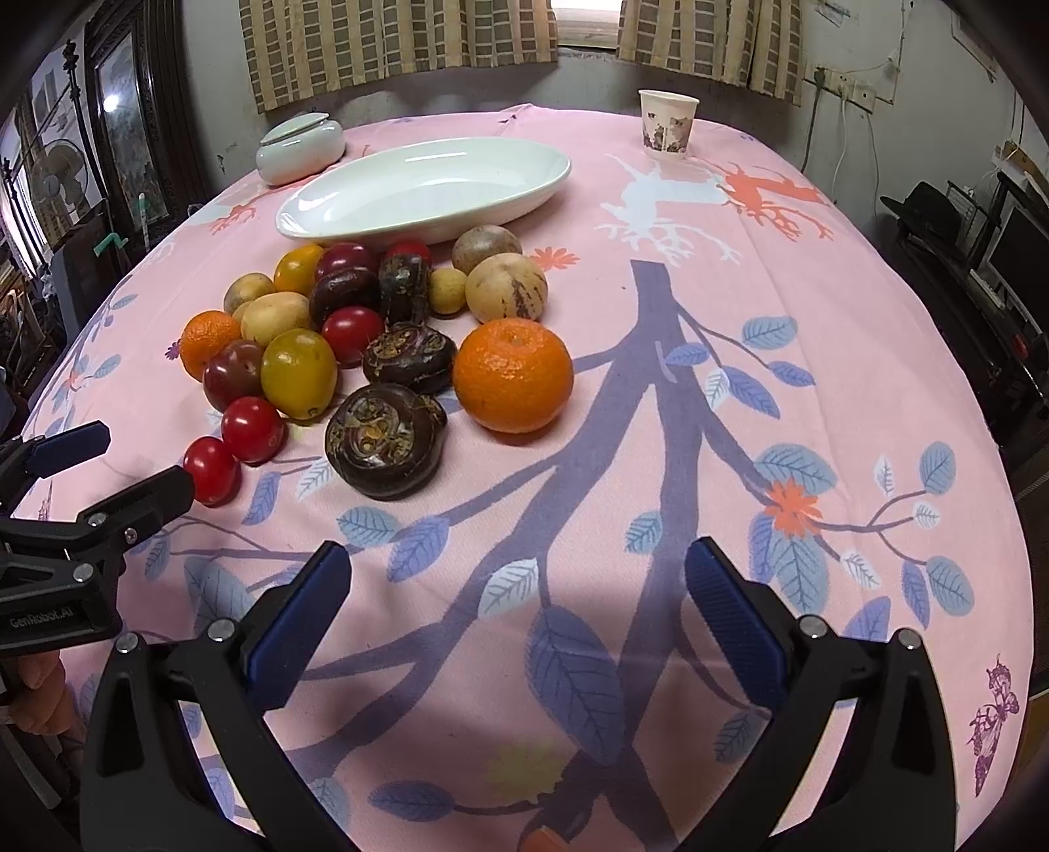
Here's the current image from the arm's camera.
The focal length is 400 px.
With image x growing to the right, if the target is the paper cup and the gripper is at the tomato at pixel (213, 468), is the error (target x minus gripper x) positive or negative?
=> positive
If a printer prints this photo starting from its bottom edge, which of the tomato at pixel (213, 468) or the paper cup gets printed first?
=> the tomato
If a pointer moved straight across the picture from left to right, would it pass the tomato at pixel (213, 468) before the paper cup?
=> yes
If the photo were a map with north at the top, would the paper cup be north of the tomato at pixel (213, 468)?
=> yes
Would a camera move just long enough to touch the tomato at pixel (213, 468) be too short to touch the paper cup?
=> yes
